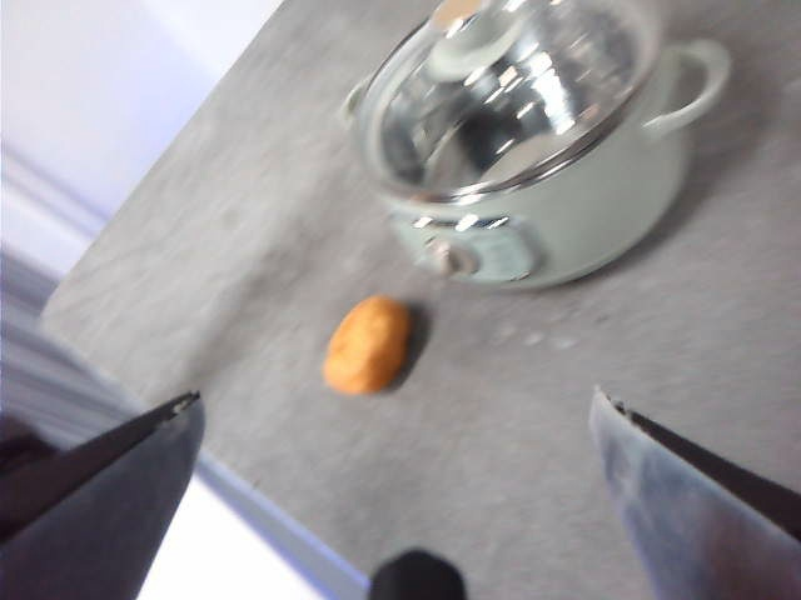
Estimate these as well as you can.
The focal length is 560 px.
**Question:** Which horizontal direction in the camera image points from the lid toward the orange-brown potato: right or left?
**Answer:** left

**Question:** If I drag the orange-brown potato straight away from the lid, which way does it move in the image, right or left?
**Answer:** left

